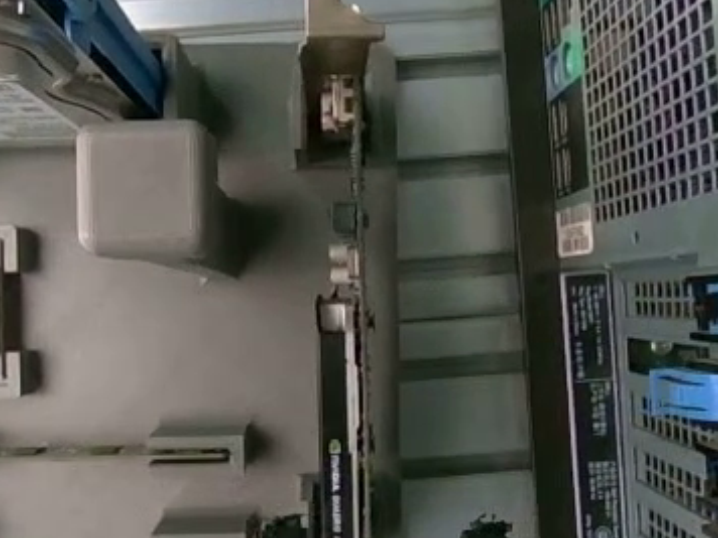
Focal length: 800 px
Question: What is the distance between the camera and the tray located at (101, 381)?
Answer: Its depth is about 12.0 inches.

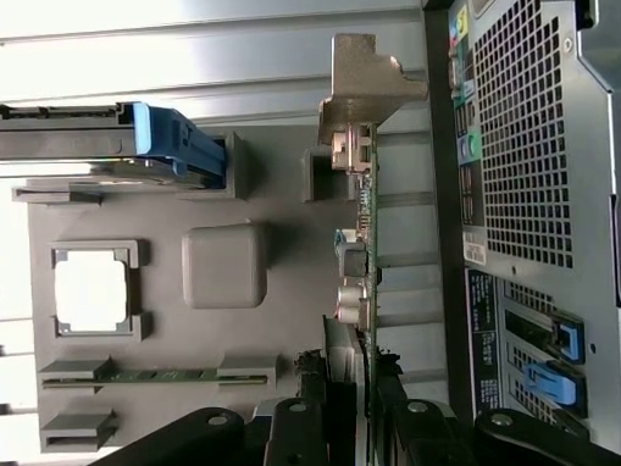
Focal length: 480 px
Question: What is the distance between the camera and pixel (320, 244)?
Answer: Its depth is about 12.3 inches.

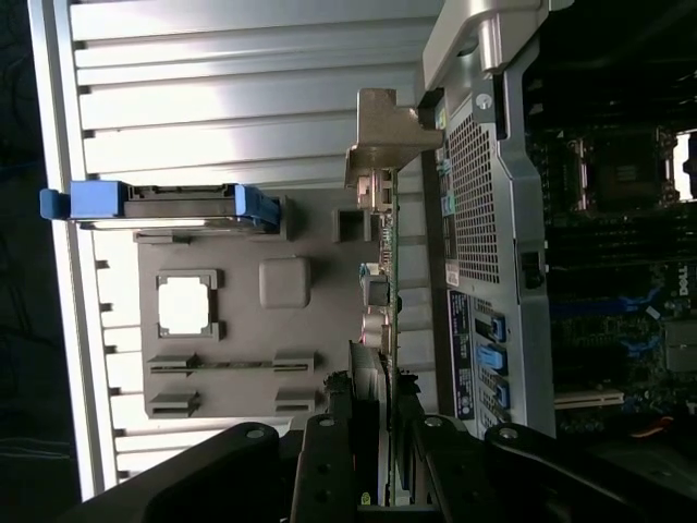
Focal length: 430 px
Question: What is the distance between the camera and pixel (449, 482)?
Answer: Its depth is about 3.2 inches.

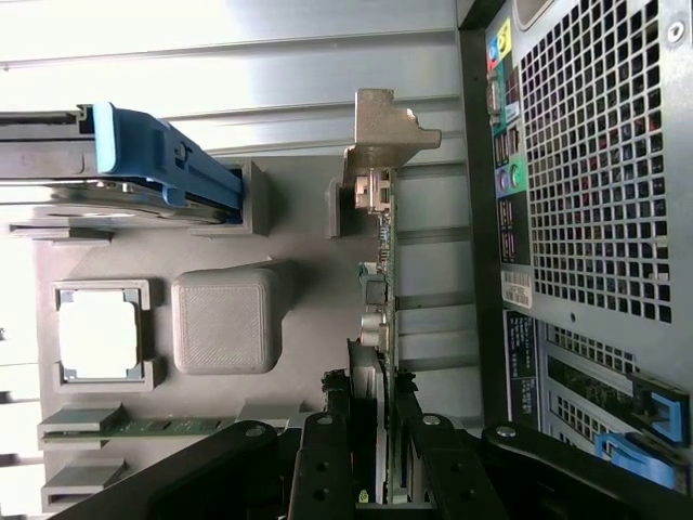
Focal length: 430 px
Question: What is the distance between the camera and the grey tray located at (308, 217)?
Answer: Its depth is about 10.1 inches.

